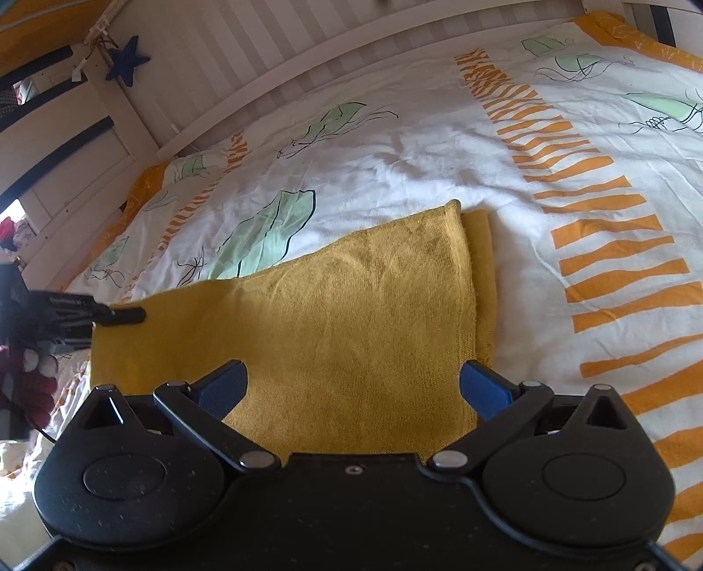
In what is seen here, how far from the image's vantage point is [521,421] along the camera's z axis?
0.067m

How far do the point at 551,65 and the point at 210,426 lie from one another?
2.475 ft

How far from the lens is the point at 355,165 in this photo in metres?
0.497

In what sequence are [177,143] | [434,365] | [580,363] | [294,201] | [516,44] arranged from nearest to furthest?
[580,363] < [434,365] < [294,201] < [516,44] < [177,143]

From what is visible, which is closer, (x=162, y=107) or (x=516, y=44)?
(x=516, y=44)

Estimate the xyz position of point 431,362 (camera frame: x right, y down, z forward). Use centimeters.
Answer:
(4.4, 4.4, 18.4)

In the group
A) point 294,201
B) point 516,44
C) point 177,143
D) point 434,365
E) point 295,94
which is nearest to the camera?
point 434,365

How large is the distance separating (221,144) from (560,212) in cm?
125.3

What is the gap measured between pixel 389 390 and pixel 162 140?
5.128 ft

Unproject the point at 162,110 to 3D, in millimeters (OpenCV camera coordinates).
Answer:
(-852, -784, 1109)

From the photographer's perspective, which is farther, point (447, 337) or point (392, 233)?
point (392, 233)

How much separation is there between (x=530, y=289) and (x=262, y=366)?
8.16 inches

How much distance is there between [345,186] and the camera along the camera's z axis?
1.434 feet

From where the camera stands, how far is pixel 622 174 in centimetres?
21.2

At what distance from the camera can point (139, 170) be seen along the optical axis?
1.152m

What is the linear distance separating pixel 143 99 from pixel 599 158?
1627 mm

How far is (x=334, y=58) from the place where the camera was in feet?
3.001

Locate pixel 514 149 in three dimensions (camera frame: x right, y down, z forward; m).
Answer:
(0.186, -0.162, 0.327)

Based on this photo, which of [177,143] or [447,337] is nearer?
[447,337]

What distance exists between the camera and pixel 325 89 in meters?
0.953

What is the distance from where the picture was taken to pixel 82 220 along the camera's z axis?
90.3cm

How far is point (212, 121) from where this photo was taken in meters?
1.103

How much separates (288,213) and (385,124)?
0.922 ft
